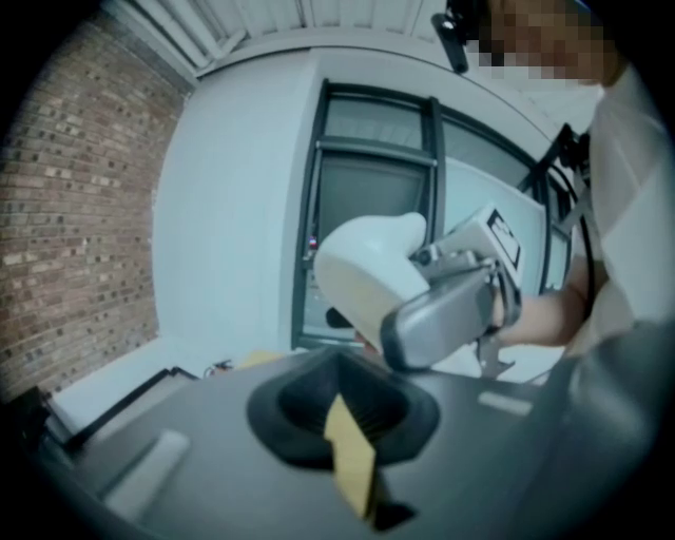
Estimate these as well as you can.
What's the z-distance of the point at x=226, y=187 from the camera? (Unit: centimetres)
72.4 centimetres
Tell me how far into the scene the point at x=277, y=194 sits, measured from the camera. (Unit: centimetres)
73.2 centimetres
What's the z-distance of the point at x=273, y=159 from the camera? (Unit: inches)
27.8 inches
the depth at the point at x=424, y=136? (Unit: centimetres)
104.2 centimetres
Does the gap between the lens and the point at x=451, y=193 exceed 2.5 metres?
nope
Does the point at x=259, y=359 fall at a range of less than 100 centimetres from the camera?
yep
